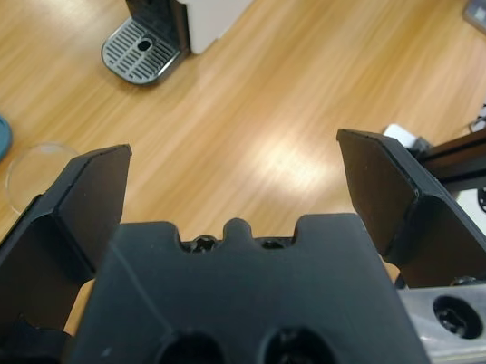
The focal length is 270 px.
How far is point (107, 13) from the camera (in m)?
0.37
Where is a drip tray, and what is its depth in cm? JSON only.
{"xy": [137, 55], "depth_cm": 33.8}
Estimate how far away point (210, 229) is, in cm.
32.7
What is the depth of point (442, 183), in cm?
29.0
